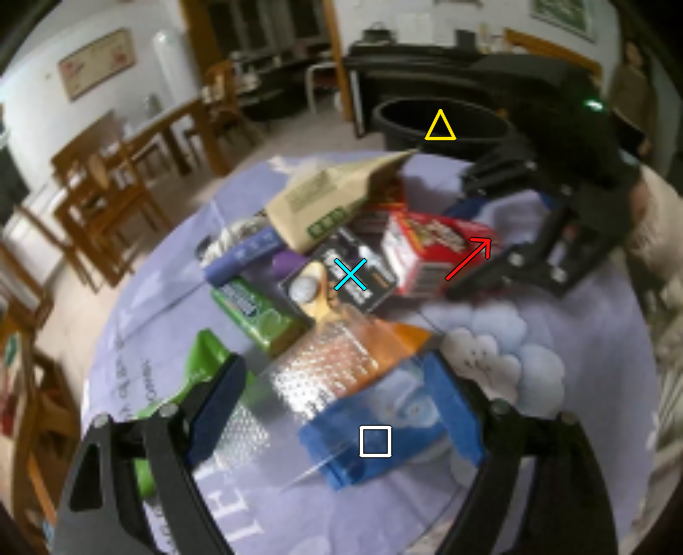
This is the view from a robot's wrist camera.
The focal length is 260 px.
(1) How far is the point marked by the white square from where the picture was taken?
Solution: 10.1 cm.
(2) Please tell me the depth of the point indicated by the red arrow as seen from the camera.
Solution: It's about 13.9 cm away.
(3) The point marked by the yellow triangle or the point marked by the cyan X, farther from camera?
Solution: The point marked by the yellow triangle is the more distant one.
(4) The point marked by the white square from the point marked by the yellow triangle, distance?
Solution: Straight line: 58.0 cm.
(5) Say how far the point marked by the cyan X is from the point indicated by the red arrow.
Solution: Roughly 8.5 cm.
